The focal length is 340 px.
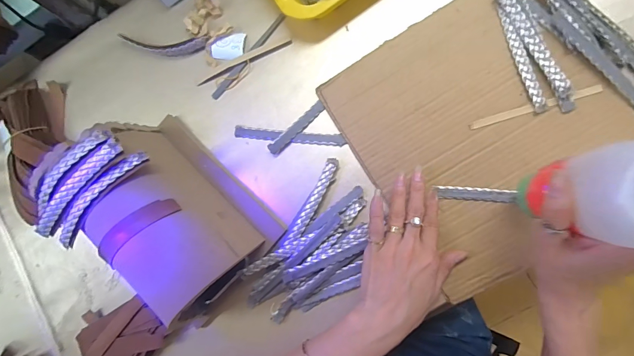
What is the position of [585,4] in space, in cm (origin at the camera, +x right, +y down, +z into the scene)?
(27.9, -18.0, 35.2)

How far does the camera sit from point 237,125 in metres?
0.409

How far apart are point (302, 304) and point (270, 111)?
22.7cm

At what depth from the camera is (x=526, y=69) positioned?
1.175 ft

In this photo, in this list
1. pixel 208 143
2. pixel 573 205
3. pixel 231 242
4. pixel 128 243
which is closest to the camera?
pixel 573 205

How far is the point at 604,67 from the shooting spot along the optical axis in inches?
13.47

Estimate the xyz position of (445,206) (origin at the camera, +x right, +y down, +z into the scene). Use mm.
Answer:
(140, 31, 367)

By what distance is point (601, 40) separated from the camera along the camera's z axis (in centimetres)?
34.3

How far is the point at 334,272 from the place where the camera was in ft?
1.226

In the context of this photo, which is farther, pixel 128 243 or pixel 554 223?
pixel 128 243

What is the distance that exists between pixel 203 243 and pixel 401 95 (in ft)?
0.850

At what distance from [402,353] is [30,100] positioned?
0.569m

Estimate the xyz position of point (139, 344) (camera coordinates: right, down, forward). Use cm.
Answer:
(-20.5, 19.3, 39.1)

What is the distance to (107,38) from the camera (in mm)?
428

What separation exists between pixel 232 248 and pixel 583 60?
406mm

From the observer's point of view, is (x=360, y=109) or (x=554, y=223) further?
(x=360, y=109)

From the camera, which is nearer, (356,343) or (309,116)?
(356,343)

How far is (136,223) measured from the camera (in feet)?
1.012

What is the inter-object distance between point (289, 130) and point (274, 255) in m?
0.145

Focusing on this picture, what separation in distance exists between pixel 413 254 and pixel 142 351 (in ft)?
1.081

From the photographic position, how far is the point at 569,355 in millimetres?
291

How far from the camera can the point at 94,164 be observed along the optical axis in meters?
0.303

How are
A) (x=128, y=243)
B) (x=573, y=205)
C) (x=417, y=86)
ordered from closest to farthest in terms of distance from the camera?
1. (x=573, y=205)
2. (x=128, y=243)
3. (x=417, y=86)
